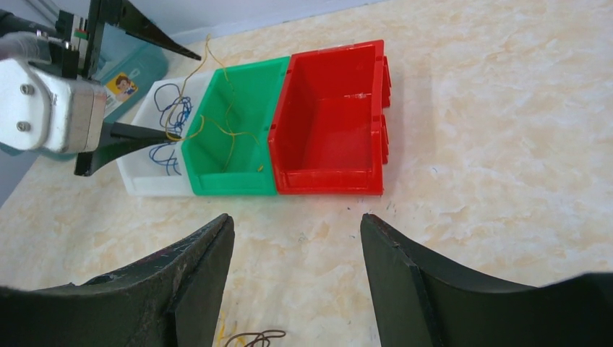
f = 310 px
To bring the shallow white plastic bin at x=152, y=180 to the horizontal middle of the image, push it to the right.
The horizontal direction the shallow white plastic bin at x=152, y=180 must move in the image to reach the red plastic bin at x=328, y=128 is right.
